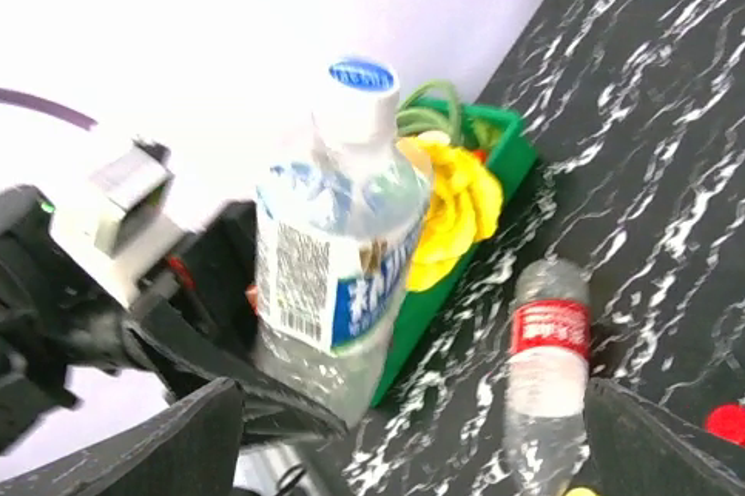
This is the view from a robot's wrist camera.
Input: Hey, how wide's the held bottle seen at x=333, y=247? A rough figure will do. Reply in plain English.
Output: The held bottle seen at x=333, y=247 is approximately 7 cm in width.
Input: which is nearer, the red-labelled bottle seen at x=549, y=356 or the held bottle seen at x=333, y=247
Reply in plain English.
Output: Of the red-labelled bottle seen at x=549, y=356 and the held bottle seen at x=333, y=247, the one in front from the camera's view is the held bottle.
